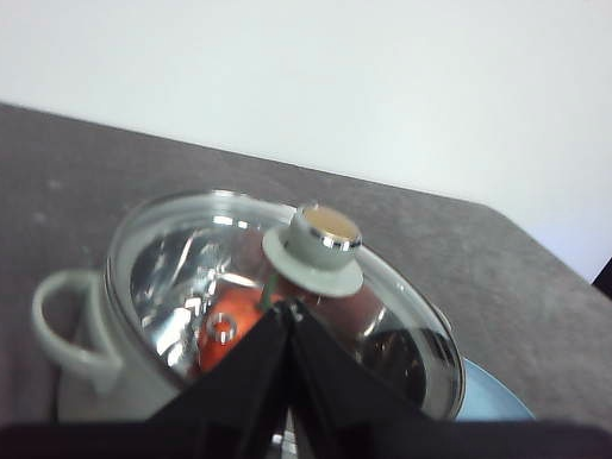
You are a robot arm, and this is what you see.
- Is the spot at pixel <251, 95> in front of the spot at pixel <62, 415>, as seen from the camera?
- no
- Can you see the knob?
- yes
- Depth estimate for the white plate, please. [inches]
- This image doesn't seem to have a white plate in it.
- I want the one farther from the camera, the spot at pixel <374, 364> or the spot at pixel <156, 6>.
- the spot at pixel <156, 6>
